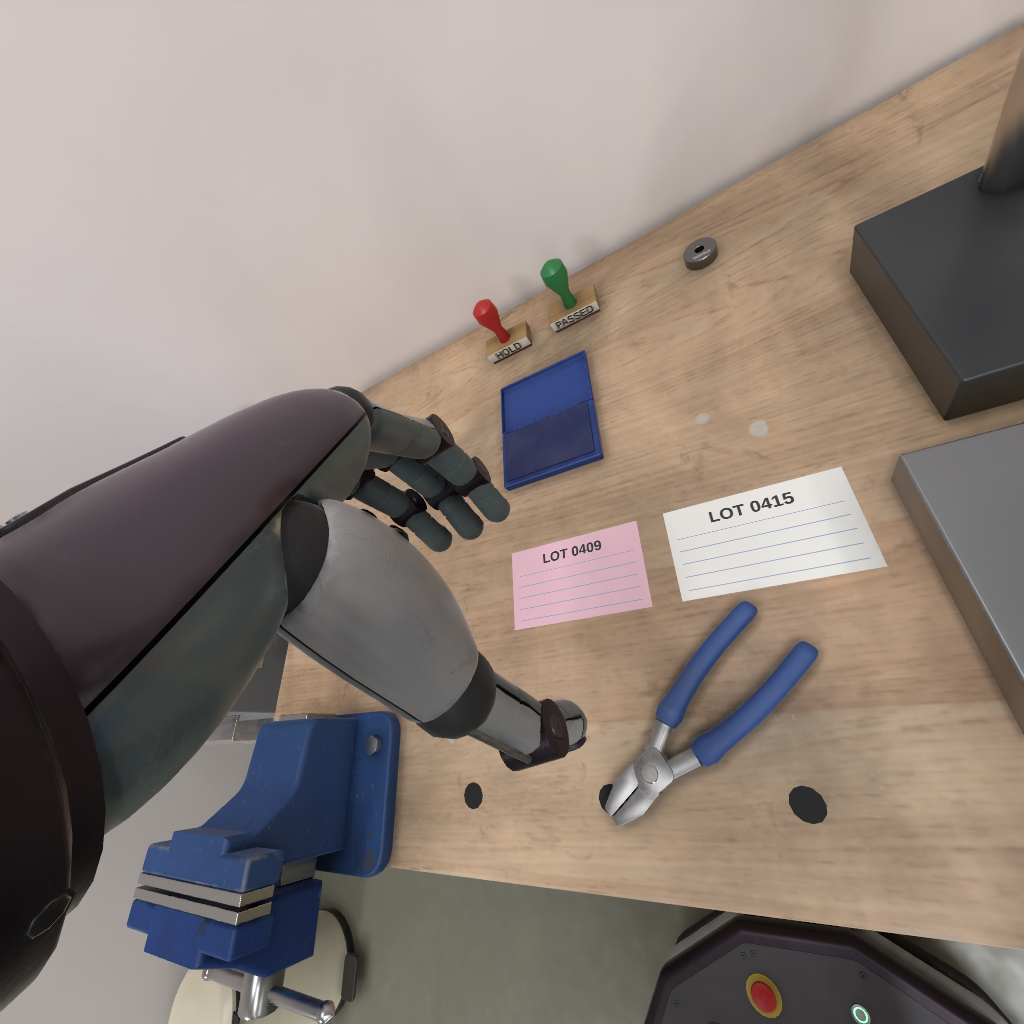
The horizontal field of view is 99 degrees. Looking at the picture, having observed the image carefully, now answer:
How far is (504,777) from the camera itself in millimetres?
353

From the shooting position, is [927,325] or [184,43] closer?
[927,325]

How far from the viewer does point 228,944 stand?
10.93 inches

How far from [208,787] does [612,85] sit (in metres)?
1.843

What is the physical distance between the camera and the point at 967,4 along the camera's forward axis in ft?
1.182

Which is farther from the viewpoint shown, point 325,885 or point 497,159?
point 325,885

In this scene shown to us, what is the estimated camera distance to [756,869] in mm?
255

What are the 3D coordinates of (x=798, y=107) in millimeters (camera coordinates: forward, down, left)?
(416, -388, -275)

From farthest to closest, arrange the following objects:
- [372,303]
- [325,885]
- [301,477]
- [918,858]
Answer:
[325,885], [372,303], [918,858], [301,477]

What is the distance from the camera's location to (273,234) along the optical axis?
501 millimetres

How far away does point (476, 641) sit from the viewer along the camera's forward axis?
417mm

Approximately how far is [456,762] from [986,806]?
1.108 ft

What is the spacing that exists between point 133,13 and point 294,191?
0.147m

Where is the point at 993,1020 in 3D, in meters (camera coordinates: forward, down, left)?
(0.590, 0.693, -0.656)

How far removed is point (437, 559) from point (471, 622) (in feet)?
0.298

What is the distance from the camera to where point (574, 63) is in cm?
38.3

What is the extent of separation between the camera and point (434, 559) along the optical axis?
0.488 m

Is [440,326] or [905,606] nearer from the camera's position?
[905,606]

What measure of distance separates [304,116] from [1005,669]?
661 mm

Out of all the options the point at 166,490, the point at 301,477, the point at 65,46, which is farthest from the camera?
the point at 65,46

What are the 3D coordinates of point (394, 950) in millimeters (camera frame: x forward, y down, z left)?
(1216, 1230, 330)

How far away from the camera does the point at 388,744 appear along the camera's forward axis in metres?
0.407

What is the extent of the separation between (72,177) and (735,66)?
656 mm
